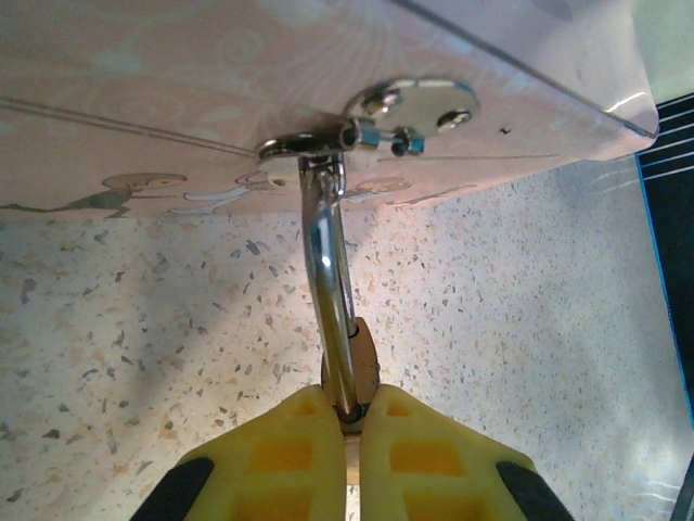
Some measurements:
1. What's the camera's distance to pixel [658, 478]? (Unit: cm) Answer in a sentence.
The camera sees pixel [658, 478] at a depth of 37.2 cm.
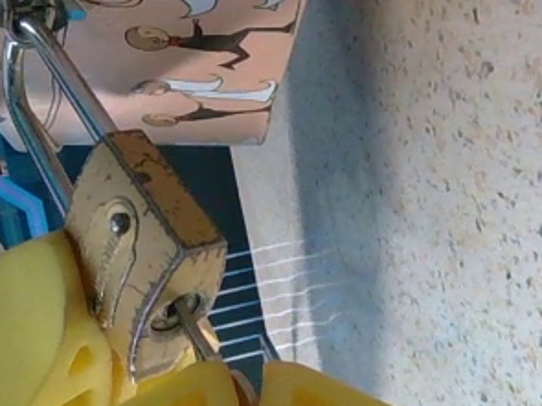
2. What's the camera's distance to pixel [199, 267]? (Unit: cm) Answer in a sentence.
The camera sees pixel [199, 267] at a depth of 10.1 cm.
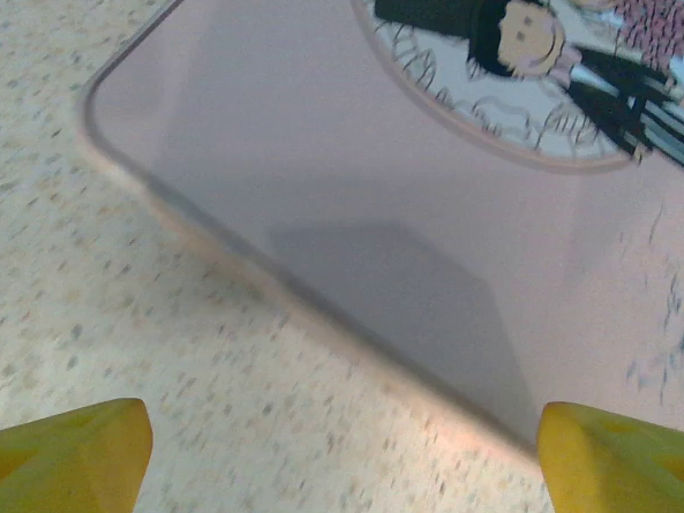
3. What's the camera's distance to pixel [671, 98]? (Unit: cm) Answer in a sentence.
The camera sees pixel [671, 98] at a depth of 13.1 cm.
